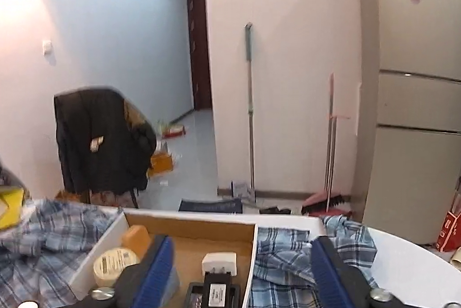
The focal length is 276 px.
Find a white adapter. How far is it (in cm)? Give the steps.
Pixel: (217, 263)
Endpoints: (201, 264), (237, 264)
Size in the image = 237 - 201 = 36 px
Real size ≈ 4.6 cm
Distance = focal length * real size / size in the image = 276 * 4.6 / 36 = 35.3 cm
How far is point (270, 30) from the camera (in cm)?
150.7
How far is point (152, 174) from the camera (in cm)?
239.8
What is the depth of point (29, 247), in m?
0.37
